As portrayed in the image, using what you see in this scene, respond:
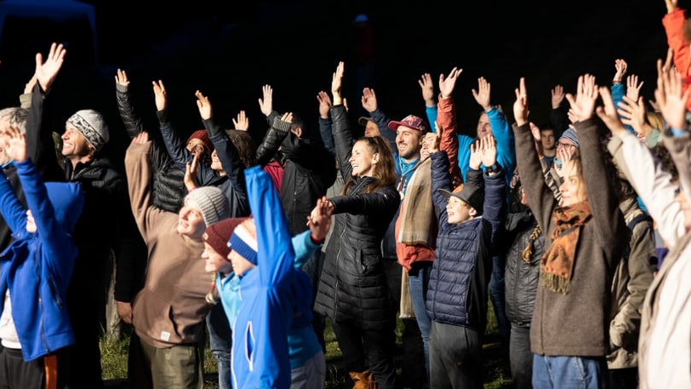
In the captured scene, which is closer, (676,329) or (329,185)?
(676,329)

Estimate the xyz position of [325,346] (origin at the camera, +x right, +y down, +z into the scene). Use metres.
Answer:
(-0.17, 1.28, 8.55)

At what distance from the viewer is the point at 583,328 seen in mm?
4934

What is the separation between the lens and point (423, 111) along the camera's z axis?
19.8 meters

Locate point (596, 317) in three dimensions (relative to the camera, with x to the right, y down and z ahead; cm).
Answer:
(121, 60, 493)

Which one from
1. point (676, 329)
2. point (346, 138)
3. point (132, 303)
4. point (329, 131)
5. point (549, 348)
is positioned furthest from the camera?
point (329, 131)

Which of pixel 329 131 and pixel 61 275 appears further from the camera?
pixel 329 131

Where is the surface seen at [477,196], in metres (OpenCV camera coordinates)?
(0.80, 0.01, 6.19)

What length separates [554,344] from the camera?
4985 millimetres

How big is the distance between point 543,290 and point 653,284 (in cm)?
81

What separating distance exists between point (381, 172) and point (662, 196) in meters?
2.66

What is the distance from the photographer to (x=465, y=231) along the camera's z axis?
621 cm

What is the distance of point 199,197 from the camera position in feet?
17.9

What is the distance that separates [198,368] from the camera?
5.82 m

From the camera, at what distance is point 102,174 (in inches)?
236

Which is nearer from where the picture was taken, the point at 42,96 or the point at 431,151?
the point at 42,96

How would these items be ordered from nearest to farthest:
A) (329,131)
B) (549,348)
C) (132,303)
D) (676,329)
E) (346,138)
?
(676,329), (549,348), (132,303), (346,138), (329,131)

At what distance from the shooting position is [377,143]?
22.3 ft

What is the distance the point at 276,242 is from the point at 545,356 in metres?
1.49

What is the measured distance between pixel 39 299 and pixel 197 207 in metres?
0.94

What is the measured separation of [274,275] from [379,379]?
7.19 ft

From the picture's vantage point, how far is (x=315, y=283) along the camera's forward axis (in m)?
8.12

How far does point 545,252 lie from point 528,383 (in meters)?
1.27
